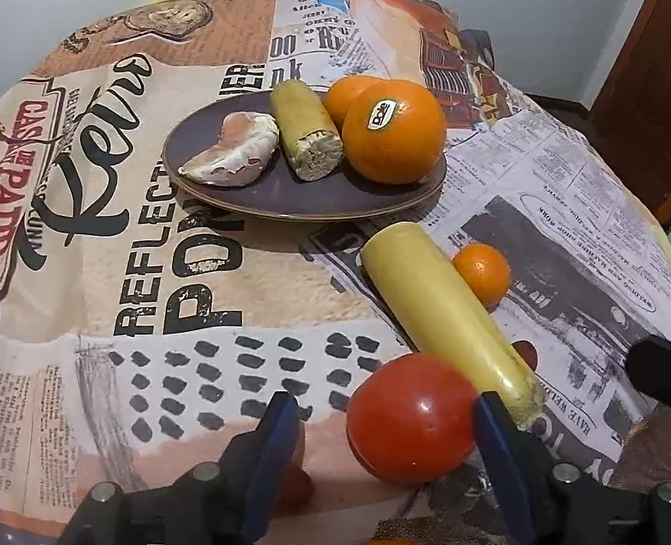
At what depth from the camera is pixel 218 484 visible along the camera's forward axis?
0.234ft

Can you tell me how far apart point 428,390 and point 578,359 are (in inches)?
4.74

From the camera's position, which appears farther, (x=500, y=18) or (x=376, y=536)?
(x=500, y=18)

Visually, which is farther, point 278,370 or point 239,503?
point 278,370

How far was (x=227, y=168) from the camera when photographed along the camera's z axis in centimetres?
20.0

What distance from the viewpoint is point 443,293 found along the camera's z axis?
0.500 ft

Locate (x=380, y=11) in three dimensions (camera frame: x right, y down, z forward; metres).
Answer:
(0.048, -0.372, 0.433)

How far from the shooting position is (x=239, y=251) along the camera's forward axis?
0.647ft

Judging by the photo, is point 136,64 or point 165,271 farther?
point 136,64

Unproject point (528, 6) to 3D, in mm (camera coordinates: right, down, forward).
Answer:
(785, -1214, 1173)

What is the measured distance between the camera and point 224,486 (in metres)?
0.072

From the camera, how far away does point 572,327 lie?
184mm

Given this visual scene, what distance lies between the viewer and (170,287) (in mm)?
181

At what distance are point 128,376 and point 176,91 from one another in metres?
0.292

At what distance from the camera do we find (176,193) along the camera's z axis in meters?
0.222

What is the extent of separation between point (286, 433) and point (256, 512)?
1.27 inches

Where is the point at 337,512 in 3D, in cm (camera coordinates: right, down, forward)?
(-0.2, 8.8, 11.8)

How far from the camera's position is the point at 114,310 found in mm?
169

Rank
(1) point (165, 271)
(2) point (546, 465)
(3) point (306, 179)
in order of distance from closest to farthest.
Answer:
(2) point (546, 465)
(1) point (165, 271)
(3) point (306, 179)

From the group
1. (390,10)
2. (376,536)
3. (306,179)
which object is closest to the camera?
(376,536)

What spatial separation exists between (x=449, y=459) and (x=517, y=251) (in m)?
0.161

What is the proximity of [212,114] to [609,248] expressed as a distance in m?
0.326

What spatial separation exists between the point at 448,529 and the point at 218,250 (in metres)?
0.172
